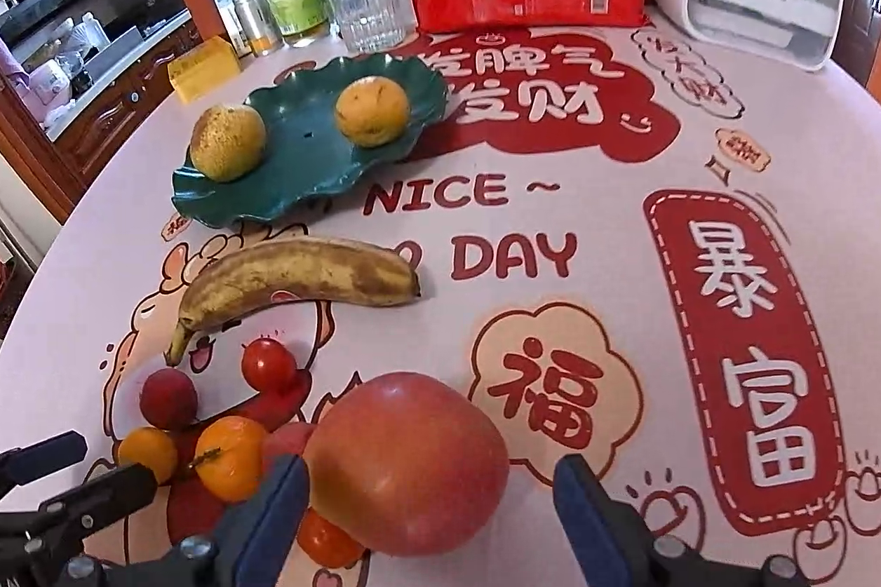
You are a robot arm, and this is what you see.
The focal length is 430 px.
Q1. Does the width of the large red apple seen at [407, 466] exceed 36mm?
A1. yes

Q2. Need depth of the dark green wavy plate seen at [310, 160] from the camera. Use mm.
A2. about 297mm

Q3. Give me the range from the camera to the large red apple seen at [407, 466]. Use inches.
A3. about 4.6in

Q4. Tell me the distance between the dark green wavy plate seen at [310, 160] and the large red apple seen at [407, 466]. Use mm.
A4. about 266mm

